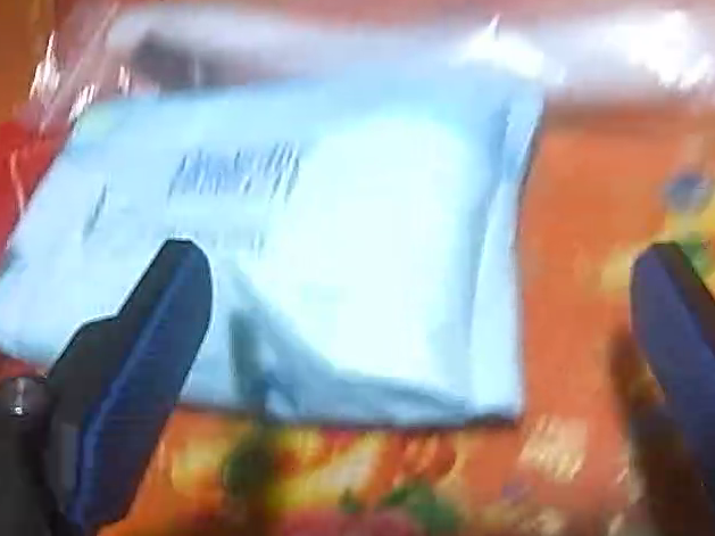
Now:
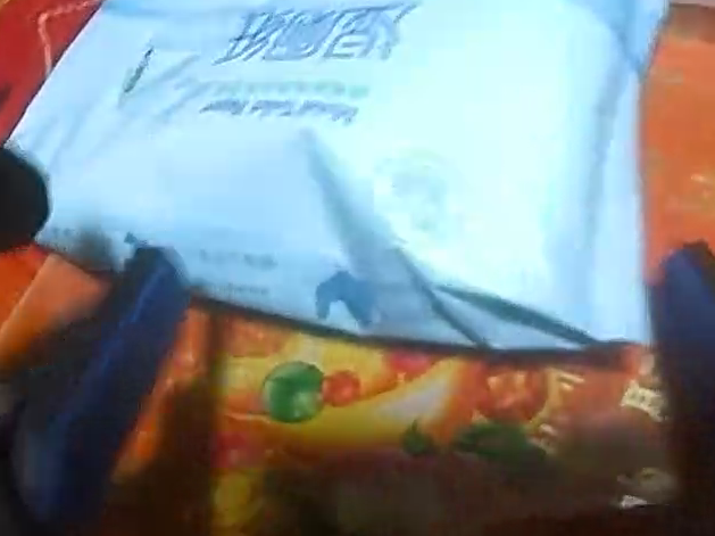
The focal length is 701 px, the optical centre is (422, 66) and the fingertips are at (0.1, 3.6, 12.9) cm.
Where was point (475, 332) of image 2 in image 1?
[382, 413]
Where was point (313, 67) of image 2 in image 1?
[236, 200]
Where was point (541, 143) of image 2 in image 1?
[419, 255]
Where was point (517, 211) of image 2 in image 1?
[406, 310]
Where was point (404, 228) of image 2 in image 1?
[315, 332]
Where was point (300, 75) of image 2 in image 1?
[226, 208]
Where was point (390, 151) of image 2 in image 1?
[302, 270]
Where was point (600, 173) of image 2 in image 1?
[475, 271]
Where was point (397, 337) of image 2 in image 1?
[322, 420]
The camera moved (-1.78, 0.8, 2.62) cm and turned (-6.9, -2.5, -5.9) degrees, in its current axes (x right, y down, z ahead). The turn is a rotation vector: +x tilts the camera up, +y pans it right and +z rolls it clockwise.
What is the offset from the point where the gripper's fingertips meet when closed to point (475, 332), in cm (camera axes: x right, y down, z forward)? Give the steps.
Same point in image 1: (382, 413)
Lens distortion: too large to triangulate
Estimated depth ≈ 11.4 cm
Right of the camera ≈ 0.9 cm
Down from the camera ≈ 4.6 cm
From the fingertips = (right, down, depth) − fingertips = (0.9, 4.6, 11.4) − (0.1, 3.6, 12.9) = (0.8, 1.0, -1.5) cm
Between the fingers? yes
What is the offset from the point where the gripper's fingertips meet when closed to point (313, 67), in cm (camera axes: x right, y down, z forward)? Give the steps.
Same point in image 1: (236, 200)
Lens distortion: too large to triangulate
Estimated depth ≈ 13.5 cm
Right of the camera = (x − centre x) × depth / focal length = (313 − 422) × 13.5 / 701 = -2.1 cm
Down from the camera = (y − centre y) × depth / focal length = (67 − 66) × 13.5 / 701 = 0.0 cm
From the fingertips = (right, down, depth) − fingertips = (-2.1, 0.0, 13.5) − (0.1, 3.6, 12.9) = (-2.2, -3.6, 0.6) cm
Between the fingers? no
